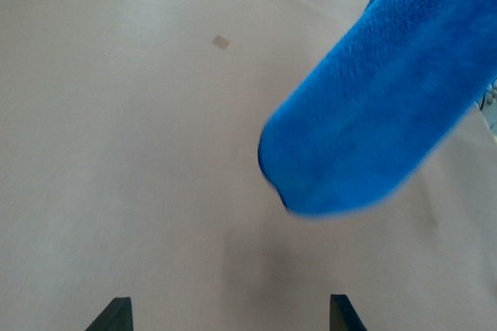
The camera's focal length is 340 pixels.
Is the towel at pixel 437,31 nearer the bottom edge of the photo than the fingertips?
no

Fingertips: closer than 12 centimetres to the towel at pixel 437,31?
no

